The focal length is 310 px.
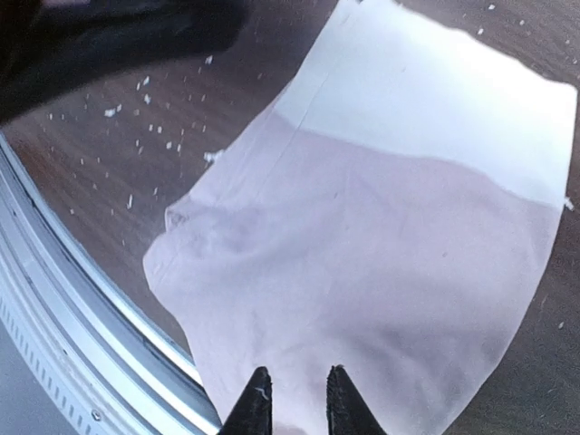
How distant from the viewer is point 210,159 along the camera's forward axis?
16.4 centimetres

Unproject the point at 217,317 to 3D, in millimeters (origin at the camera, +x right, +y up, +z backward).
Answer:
(-41, -55, -156)

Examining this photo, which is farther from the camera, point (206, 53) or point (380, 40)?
point (206, 53)

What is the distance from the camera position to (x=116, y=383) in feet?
0.557

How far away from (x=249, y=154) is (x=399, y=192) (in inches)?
3.09

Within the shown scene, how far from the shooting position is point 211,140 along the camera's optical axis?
0.165 metres

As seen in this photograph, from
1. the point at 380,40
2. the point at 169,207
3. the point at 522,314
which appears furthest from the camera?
the point at 169,207

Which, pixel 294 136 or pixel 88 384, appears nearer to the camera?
pixel 294 136

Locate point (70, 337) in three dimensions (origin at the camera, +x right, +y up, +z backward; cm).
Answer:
(-17.6, -9.6, -18.4)

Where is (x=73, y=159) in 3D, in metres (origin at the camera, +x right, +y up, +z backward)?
(-0.171, 0.044, -0.195)

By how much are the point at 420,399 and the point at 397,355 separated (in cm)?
2.9

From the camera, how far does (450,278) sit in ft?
0.420

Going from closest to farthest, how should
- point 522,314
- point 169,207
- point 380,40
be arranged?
1. point 522,314
2. point 380,40
3. point 169,207

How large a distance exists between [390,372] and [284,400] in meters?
0.057

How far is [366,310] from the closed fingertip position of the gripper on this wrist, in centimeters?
5.6

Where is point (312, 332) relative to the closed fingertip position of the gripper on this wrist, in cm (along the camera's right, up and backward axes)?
(0.7, -0.2, -5.2)

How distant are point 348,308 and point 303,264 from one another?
0.031 metres

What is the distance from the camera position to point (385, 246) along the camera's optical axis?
0.137 m

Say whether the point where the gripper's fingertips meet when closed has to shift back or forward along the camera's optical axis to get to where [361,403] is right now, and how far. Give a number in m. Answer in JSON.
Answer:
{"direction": "back", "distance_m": 0.024}

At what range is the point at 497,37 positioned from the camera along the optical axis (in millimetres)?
131

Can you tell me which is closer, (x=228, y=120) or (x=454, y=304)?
(x=454, y=304)

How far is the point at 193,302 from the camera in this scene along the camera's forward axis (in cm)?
15.9

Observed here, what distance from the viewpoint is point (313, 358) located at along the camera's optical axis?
14.2cm

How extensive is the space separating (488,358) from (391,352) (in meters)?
0.051

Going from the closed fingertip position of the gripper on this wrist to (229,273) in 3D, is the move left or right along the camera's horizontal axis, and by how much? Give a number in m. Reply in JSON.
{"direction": "left", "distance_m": 0.035}

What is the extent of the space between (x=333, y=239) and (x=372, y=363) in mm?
64

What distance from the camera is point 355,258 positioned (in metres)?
0.140
